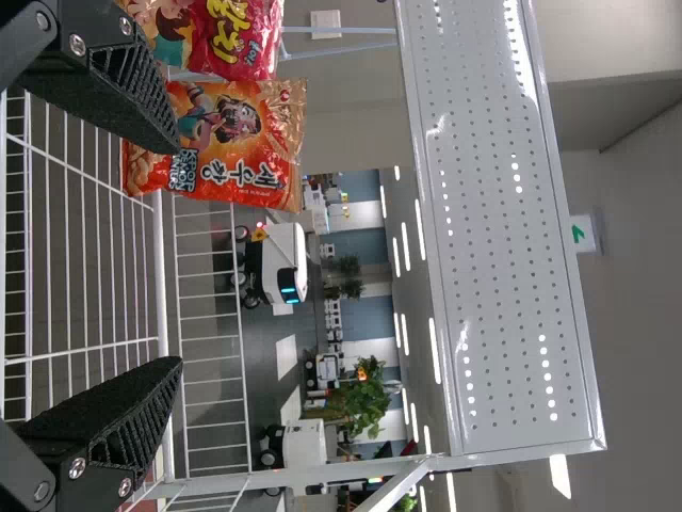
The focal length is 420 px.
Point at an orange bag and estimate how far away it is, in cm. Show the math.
Position in the image: (240, 148)
Edge pixels: (210, 199), (216, 82)
Size in the image = sqrt((216 - 210)^2 + (199 - 82)^2) = 117 px
Physical size: about 13.9 cm
Distance from the camera = focal length * physical size / size in the image = 420 * 13.9 / 117 = 49.9 cm
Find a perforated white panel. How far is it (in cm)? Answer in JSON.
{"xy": [497, 246], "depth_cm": 53.3}
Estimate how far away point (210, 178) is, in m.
0.49
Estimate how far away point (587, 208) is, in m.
2.45
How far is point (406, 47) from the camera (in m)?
0.56
